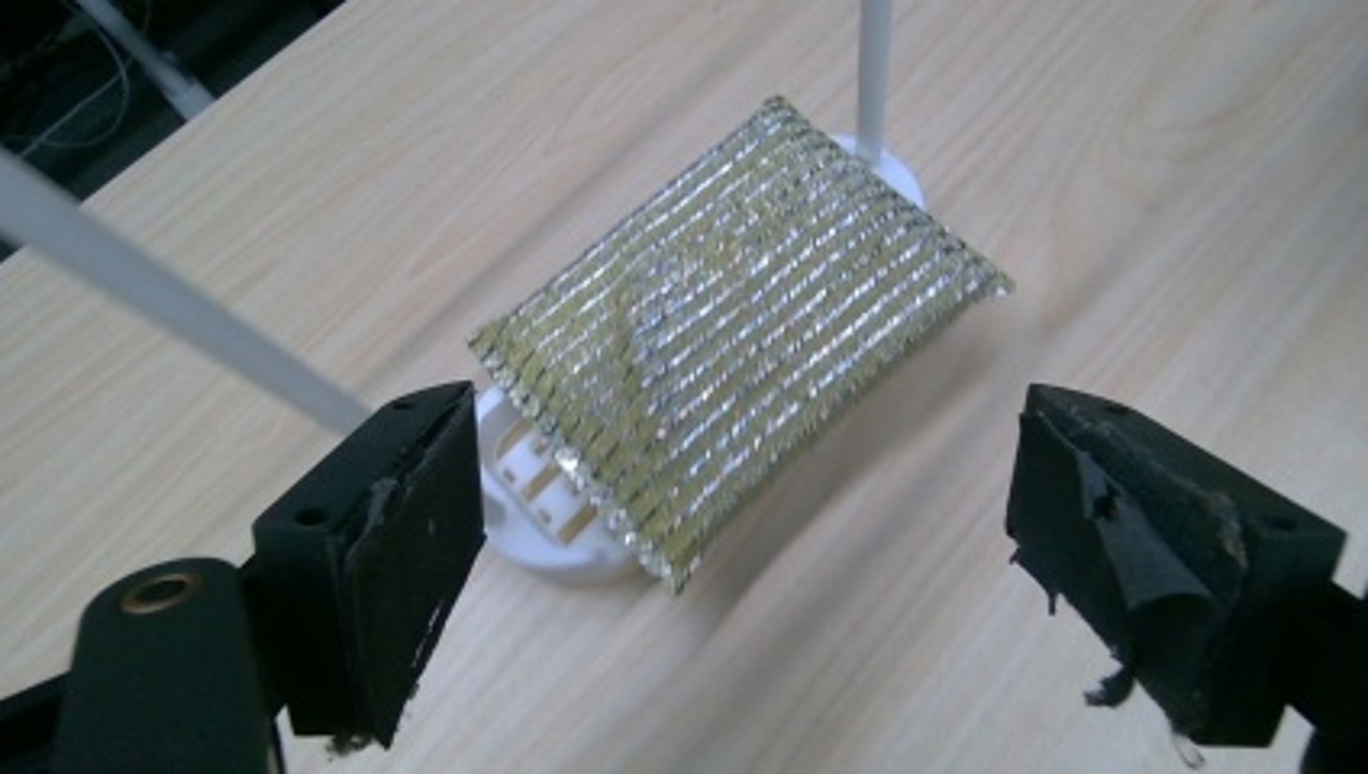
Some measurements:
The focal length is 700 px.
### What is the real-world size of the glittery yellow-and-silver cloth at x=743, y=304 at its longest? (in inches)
4.7 inches, roughly.

